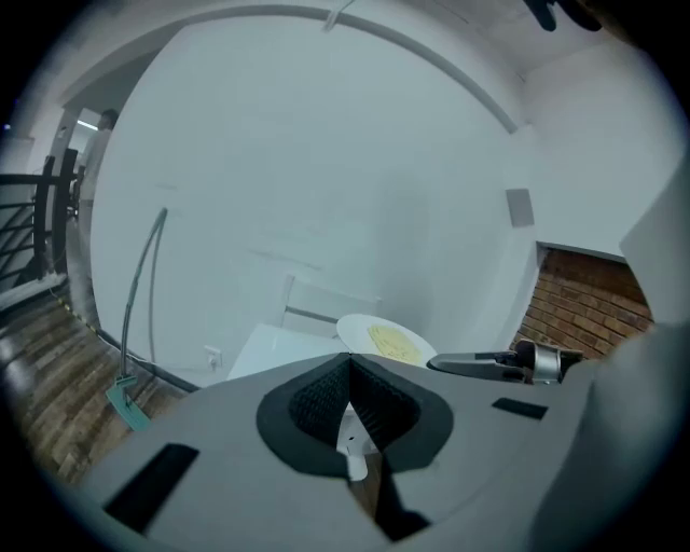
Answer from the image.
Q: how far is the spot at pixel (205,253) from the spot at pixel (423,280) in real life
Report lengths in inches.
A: Roughly 32.9 inches
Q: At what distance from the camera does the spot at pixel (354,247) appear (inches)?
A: Roughly 21.9 inches
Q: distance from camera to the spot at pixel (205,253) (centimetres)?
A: Roughly 46.6 centimetres
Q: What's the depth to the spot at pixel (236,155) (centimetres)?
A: Roughly 41.1 centimetres
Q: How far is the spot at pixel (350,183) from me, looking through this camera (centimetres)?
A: Roughly 50.4 centimetres
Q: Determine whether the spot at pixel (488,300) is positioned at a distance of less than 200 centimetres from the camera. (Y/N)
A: Y
